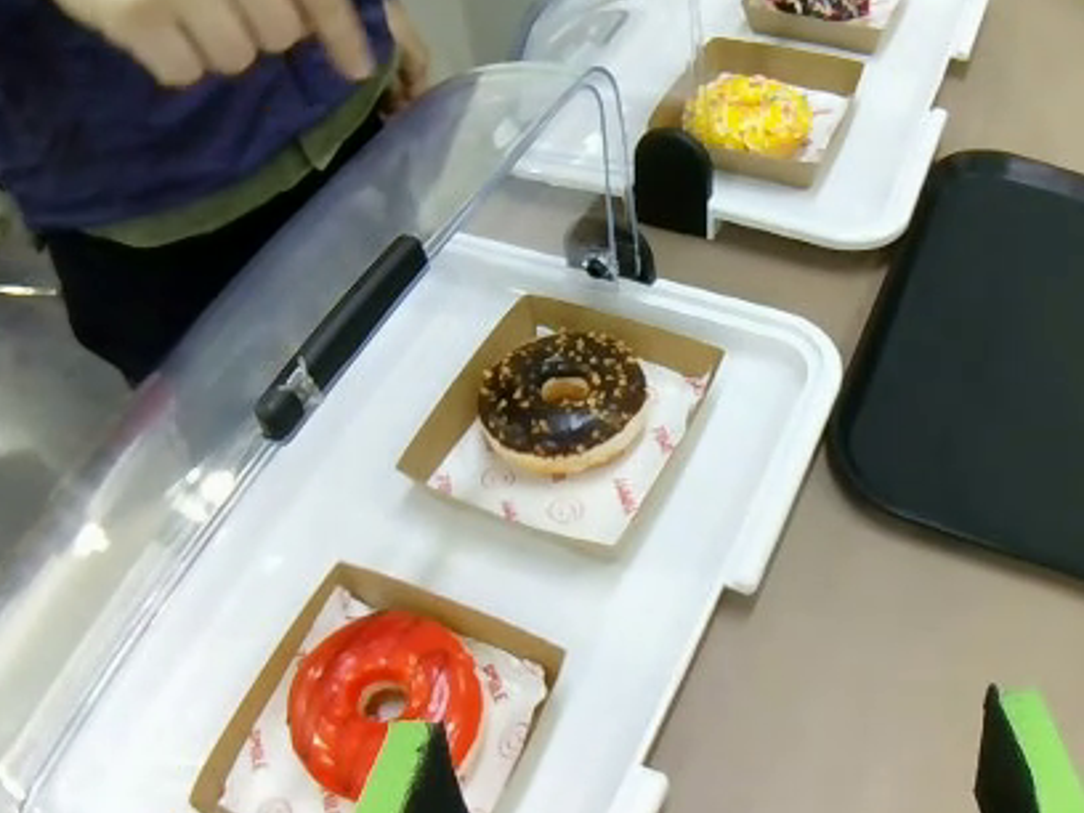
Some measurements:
From the camera's view, the chocolate donut seen at <564, 399> is not on which side of the red-glazed donut seen at <386, 662>: right or left?
Left.

If the image were flipped only top to bottom, which side of the chocolate donut seen at <564, 399> would the red-glazed donut seen at <386, 662> be on, left or right?
Left.

Dragging the black tray seen at <1058, 399> to the right in the image: away from the centre or toward the centre?
Away from the centre.

